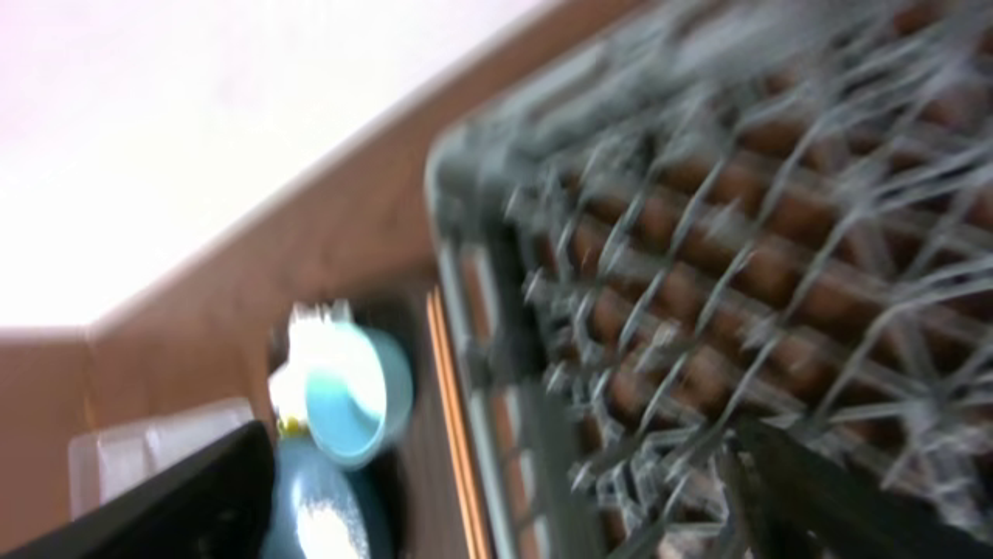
Prompt: Determine if the end effector, advanced 18 cm along its pointing direction, would still be short of the light-blue dish @ x=360, y=387.
Response: Yes.

Prompt: In order to align with the light-blue dish @ x=360, y=387, should the arm translate left or right? Tell me briefly.
Response: I'm going with left.

